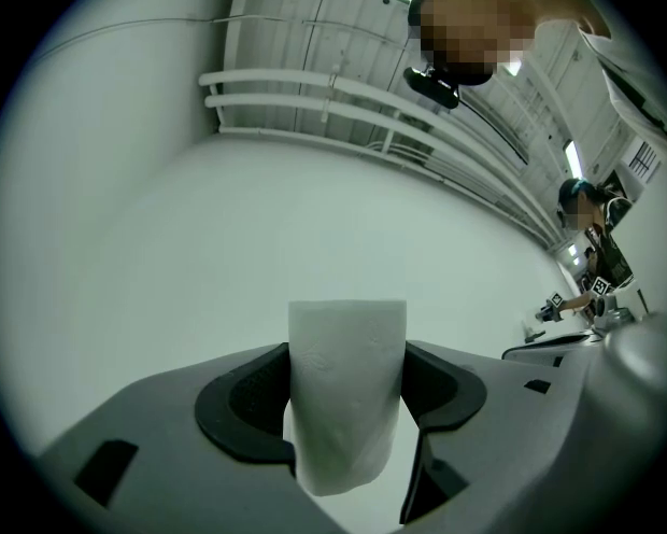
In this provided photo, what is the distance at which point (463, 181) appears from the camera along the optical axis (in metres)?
1.20

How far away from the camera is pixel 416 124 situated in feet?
3.15

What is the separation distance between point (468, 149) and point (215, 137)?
202.6 centimetres

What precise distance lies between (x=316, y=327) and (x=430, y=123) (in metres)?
1.45

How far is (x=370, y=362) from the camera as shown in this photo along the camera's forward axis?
0.290 ft

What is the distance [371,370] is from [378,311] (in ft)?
0.12

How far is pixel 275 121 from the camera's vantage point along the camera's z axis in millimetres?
1035

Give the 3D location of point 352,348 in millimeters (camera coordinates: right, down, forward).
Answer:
(11, 47, 89)

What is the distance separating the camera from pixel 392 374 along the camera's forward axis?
91 millimetres

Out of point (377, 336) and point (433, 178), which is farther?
point (433, 178)

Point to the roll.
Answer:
[345,393]

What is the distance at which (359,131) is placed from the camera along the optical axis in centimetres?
114.3

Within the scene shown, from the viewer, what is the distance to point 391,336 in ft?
0.30

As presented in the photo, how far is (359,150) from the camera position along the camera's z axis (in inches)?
39.88

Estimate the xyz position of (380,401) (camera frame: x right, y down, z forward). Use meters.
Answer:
(0.030, 0.089, 0.088)

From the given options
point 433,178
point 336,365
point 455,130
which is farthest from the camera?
point 433,178

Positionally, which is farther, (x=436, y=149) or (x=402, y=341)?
(x=436, y=149)
